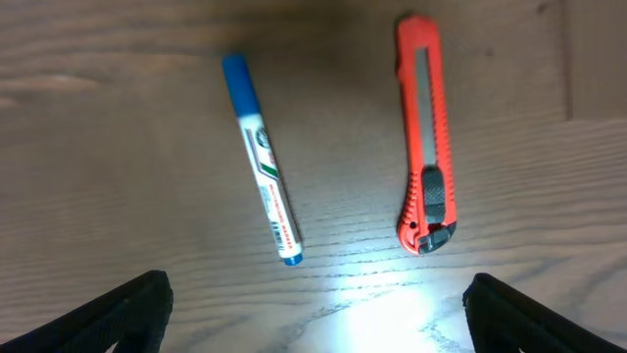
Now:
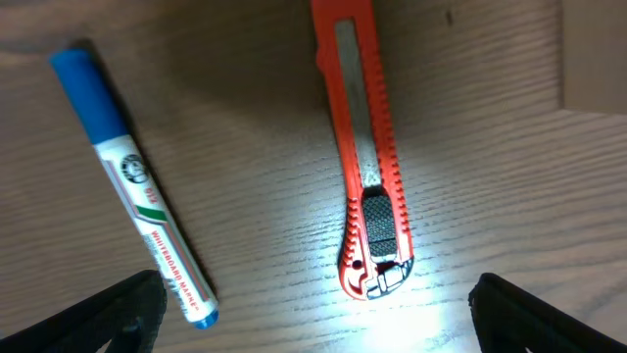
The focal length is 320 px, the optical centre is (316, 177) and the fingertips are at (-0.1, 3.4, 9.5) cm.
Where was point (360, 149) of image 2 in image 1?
[423, 136]
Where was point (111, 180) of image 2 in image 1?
[245, 144]
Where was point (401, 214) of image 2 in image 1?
[449, 186]
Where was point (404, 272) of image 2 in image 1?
[447, 233]
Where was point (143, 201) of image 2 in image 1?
[266, 161]
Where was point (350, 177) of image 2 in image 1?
[413, 156]
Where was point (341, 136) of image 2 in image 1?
[410, 125]
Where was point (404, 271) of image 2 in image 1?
[448, 232]
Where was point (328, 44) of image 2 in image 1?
[409, 63]
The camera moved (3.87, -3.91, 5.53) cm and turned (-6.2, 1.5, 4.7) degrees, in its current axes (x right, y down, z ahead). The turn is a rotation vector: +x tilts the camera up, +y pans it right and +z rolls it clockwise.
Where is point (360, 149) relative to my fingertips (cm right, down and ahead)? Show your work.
Same point in image 1: (423, 136)
Lens distortion: small
With the camera's turn undone = (423, 136) rotated by (6.2, -1.5, -4.7) degrees = (411, 92)
Parallax in y = 92 - 149 = -57 px
Pixels from centre = 92 - 177 = -85 px
Depth = (focal length * move down - pixels from centre * move ahead) / parallax = (320 * (-3.91) - (-85) * 5.53) / (-57) = (-1251.2 - (-470.05)) / (-57) = -781.15 / (-57) = 13.7 cm
Right of the camera = (x - centre x) * depth / focal length = (360 - 316) * 13.7 / 320 = 1.9 cm
Down from the camera = (y - centre y) * depth / focal length = (149 - 177) * 13.7 / 320 = -1.2 cm
From the fingertips = (right, down, depth) - fingertips = (1.9, -1.2, 13.7) - (-0.1, 3.4, 9.5) = (2.0, -4.6, 4.2) cm
Would the fingertips close on that exact spot? no
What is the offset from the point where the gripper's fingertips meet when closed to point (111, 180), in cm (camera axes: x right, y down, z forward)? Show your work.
Same point in image 1: (245, 144)
Lens distortion: small
With the camera's turn undone = (245, 144) rotated by (6.2, -1.5, -4.7) degrees = (231, 115)
Parallax in x = 231 - 111 = 120 px
Pixels from centre = 231 - 316 = -85 px
Depth = (focal length * move right - pixels from centre * move ahead) / parallax = (320 * 3.87 - (-85) * 5.53) / 120 = (1238.4 - (-470.05)) / 120 = 1708.45 / 120 = 14.2 cm
Right of the camera = (x - centre x) * depth / focal length = (111 - 316) * 14.2 / 320 = -9.1 cm
Down from the camera = (y - centre y) * depth / focal length = (180 - 177) * 14.2 / 320 = 0.1 cm
From the fingertips = (right, down, depth) - fingertips = (-9.1, 0.1, 14.2) - (-0.1, 3.4, 9.5) = (-9.0, -3.3, 4.7) cm
Would the fingertips close on that exact spot? no
